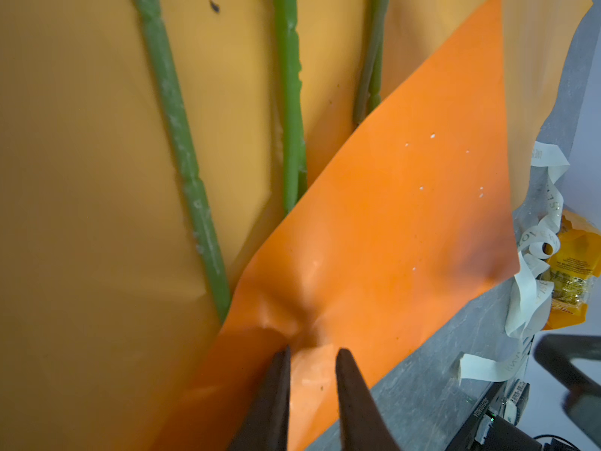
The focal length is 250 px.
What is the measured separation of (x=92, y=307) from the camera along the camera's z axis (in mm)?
65

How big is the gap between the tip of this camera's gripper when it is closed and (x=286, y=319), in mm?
19

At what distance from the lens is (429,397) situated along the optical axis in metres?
0.222

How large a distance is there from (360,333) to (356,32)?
119 millimetres

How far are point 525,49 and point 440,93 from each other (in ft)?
0.560

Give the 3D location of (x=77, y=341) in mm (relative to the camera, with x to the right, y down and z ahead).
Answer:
(-55, 27, 65)

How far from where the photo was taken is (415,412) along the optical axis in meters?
0.210

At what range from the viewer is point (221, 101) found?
0.071 metres

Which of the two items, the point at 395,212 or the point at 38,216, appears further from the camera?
the point at 395,212

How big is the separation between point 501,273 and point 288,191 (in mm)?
224

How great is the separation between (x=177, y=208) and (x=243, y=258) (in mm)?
26

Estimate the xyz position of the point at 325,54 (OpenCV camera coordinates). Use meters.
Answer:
(0.009, -0.055, 0.087)

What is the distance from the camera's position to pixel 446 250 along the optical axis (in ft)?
0.474

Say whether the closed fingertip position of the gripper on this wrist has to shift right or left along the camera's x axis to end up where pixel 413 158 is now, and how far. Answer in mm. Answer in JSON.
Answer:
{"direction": "right", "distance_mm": 46}

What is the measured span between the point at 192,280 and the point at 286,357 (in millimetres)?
40

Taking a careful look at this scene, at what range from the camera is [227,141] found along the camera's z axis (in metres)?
0.075

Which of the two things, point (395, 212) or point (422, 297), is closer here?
point (395, 212)

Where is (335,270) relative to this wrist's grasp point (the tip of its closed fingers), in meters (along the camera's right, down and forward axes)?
(0.013, -0.033, 0.007)

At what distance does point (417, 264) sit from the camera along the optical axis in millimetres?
130

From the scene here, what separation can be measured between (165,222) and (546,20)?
0.335 meters

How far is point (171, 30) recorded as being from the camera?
0.061m

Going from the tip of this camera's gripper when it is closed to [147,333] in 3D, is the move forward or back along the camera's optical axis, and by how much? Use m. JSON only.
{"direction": "back", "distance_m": 0.020}

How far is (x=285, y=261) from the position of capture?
8.9 centimetres

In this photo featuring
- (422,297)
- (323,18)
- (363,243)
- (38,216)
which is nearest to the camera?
(38,216)

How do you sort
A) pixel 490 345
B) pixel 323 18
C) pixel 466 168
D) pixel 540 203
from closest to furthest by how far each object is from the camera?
pixel 323 18
pixel 466 168
pixel 490 345
pixel 540 203

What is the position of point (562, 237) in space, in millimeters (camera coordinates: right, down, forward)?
(422, 18, 396)

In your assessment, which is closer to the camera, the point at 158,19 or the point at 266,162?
the point at 158,19
